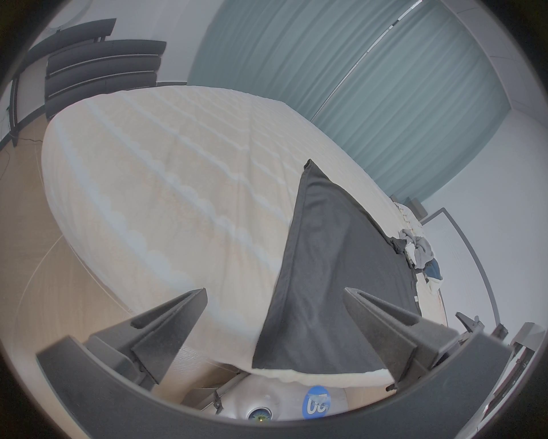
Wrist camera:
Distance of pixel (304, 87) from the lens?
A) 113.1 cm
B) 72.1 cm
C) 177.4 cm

A) 113.1 cm

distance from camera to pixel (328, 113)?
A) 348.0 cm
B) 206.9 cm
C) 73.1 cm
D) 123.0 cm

D) 123.0 cm

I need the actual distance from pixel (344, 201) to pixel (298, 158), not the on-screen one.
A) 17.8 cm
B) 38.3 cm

A) 17.8 cm

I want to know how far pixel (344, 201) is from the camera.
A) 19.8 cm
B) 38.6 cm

B) 38.6 cm

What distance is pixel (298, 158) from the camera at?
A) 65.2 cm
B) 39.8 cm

B) 39.8 cm

